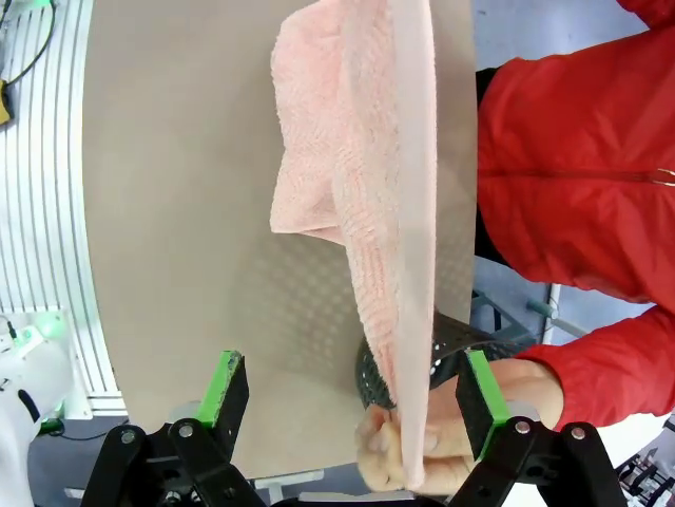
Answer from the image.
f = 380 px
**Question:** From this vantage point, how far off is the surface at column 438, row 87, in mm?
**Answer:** 544 mm

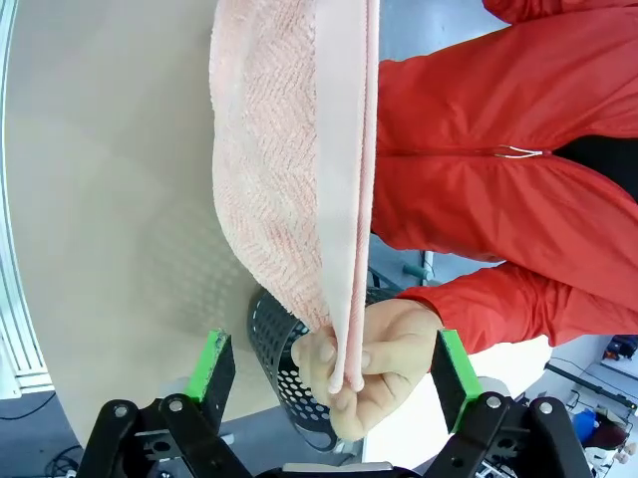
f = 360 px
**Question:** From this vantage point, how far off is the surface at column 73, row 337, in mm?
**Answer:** 490 mm

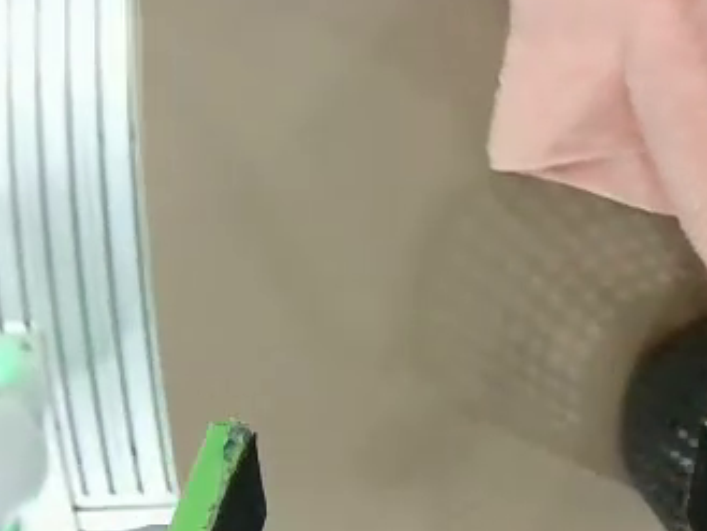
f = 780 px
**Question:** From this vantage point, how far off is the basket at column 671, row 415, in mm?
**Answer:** 547 mm

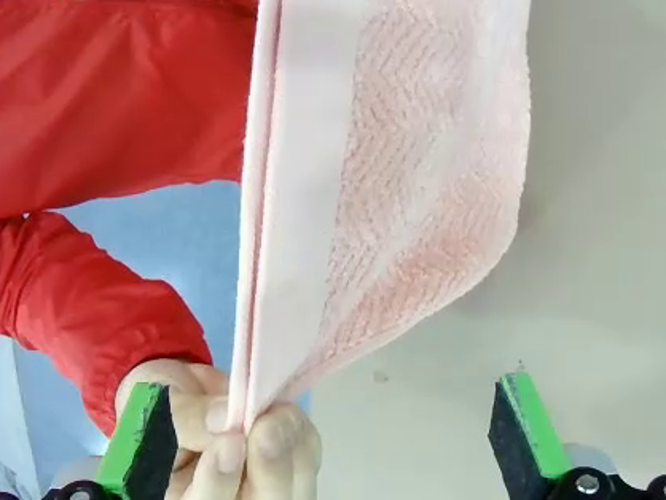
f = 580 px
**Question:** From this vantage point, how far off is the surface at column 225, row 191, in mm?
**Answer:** 1982 mm

